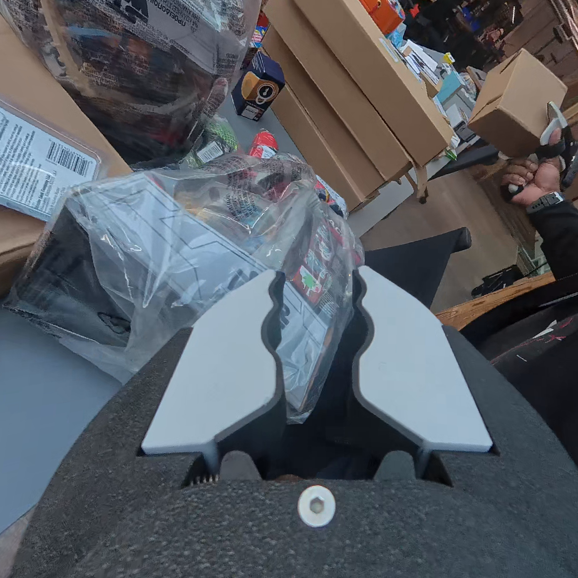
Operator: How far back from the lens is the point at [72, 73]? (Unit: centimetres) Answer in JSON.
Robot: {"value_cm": 32.6}
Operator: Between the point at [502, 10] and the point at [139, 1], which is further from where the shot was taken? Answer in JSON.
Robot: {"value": "point at [502, 10]"}
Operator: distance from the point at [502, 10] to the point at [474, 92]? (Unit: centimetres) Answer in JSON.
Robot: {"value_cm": 413.4}
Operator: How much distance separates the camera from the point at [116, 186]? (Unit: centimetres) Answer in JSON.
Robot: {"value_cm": 18.8}
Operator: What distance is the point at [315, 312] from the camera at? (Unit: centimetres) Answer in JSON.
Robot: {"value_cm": 25.4}
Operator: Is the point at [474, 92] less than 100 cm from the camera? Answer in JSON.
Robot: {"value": false}
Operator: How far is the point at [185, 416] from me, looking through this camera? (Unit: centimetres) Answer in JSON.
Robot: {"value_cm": 7.0}
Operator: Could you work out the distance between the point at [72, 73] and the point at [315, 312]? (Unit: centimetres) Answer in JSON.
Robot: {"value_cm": 32.9}
